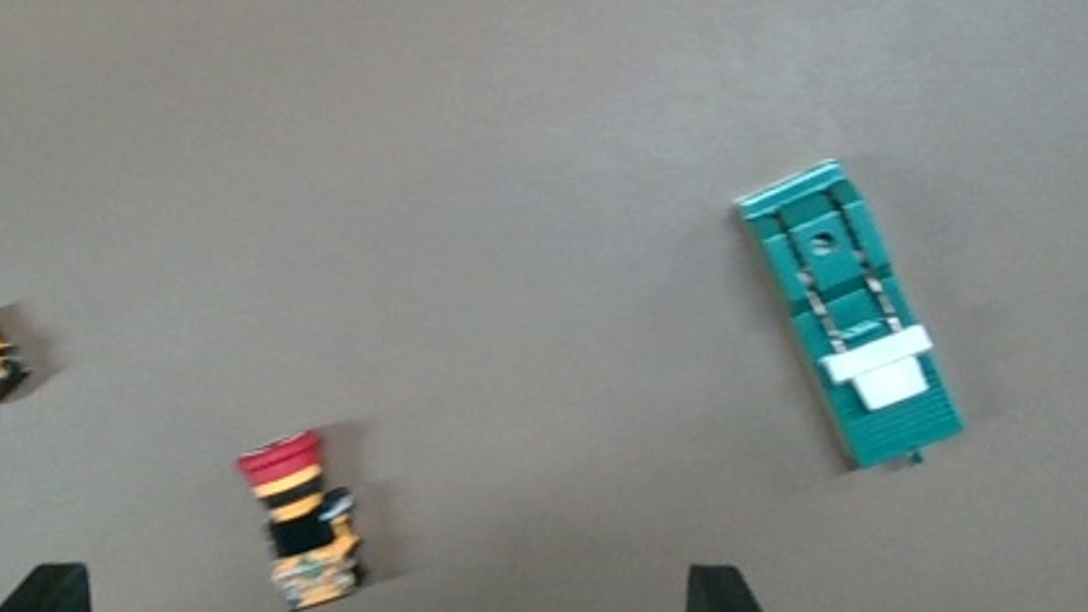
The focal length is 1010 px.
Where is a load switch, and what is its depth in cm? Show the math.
Pixel: (857, 319)
Edges: (790, 177), (918, 459)
Size in pixels = sqrt((918 - 790)^2 + (459 - 177)^2) = 310 px
Actual size: about 12.5 cm
Depth = focal length * actual size / size in pixels = 1010 * 12.5 / 310 = 40.7 cm
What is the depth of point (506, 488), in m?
0.461
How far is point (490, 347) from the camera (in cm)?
46.3
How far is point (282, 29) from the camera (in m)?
0.484
